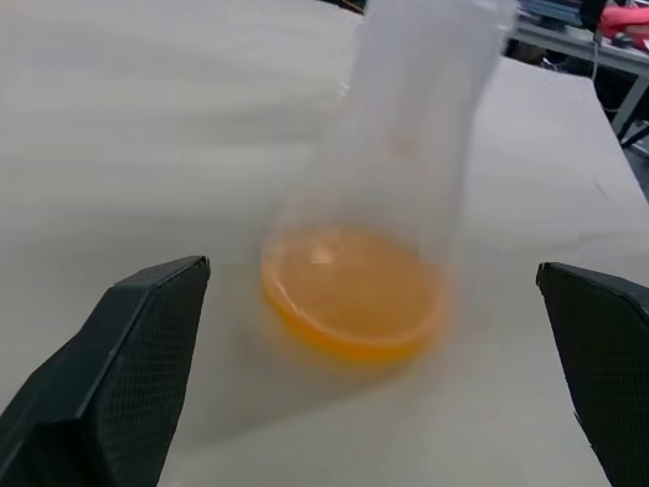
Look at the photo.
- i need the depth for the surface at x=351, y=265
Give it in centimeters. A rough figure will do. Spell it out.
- twenty-two centimetres
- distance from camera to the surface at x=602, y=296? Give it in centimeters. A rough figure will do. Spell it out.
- eight centimetres
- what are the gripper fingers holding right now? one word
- Nothing
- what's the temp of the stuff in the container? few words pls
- Can't tell from a photo
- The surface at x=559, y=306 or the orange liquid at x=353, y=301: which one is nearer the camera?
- the surface at x=559, y=306
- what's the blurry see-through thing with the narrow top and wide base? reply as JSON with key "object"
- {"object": "flask"}
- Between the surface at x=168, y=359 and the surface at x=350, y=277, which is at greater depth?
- the surface at x=350, y=277
